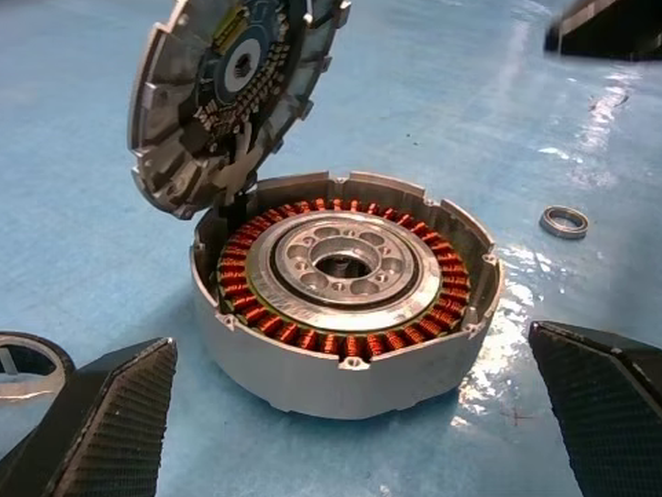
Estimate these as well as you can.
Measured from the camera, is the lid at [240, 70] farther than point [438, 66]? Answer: no
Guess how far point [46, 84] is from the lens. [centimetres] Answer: approximately 30.3 cm
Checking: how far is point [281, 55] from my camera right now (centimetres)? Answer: approximately 16.5 cm
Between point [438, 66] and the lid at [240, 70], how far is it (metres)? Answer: approximately 0.267 m
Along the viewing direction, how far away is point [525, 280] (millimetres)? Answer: approximately 210 mm
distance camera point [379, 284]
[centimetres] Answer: approximately 15.9 cm
